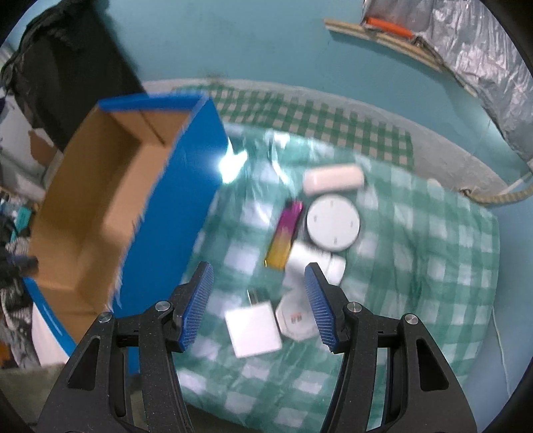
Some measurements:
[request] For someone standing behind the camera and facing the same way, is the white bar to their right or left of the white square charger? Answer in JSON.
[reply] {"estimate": "right"}
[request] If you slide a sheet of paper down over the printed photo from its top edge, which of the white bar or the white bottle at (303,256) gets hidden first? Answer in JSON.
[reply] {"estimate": "the white bar"}
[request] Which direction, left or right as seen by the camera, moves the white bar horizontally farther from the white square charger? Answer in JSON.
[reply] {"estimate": "right"}
